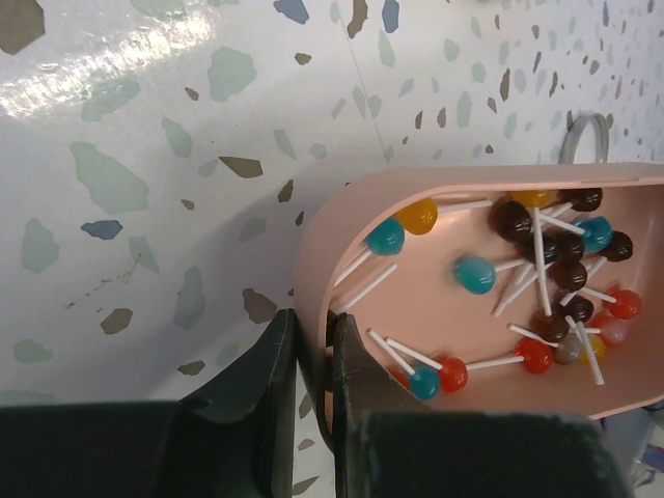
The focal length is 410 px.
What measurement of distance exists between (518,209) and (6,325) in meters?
0.179

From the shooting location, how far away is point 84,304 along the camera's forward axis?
0.425ft

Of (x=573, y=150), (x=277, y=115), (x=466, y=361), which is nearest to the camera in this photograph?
(x=277, y=115)

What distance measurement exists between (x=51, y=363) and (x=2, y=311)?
2.2cm

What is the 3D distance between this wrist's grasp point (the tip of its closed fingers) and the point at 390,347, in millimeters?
38

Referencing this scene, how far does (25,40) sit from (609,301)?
9.82 inches

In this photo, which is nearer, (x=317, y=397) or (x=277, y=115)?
(x=317, y=397)

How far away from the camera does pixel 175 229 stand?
144mm

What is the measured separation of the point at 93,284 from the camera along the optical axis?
0.426 feet

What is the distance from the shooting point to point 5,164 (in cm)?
11.0

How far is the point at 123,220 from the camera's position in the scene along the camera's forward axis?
5.21 inches

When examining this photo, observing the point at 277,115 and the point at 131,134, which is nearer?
the point at 131,134

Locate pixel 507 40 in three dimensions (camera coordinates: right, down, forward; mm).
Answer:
(109, -136, 258)

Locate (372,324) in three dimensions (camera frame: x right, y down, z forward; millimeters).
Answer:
(14, 29, 163)

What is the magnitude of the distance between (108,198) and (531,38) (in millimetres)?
286

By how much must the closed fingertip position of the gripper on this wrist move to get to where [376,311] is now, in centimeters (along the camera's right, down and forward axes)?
(2.3, -0.1, 1.3)

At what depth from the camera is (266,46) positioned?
15.3 cm

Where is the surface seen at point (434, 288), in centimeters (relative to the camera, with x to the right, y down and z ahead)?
(3.9, 1.5, 16.7)

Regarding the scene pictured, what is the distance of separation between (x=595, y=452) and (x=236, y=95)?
0.151 metres

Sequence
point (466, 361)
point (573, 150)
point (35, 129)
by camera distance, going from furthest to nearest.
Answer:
point (573, 150), point (466, 361), point (35, 129)

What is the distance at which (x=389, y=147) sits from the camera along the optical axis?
0.677 ft

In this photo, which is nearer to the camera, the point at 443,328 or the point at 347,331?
the point at 347,331

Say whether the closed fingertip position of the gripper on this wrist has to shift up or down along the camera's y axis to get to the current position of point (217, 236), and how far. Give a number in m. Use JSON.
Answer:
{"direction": "up", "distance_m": 0.031}

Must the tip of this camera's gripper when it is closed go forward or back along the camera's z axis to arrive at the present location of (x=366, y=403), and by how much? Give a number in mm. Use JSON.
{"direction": "back", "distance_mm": 79}

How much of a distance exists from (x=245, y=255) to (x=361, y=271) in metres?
0.048

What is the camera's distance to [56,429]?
3.2 cm

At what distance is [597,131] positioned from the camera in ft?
1.230
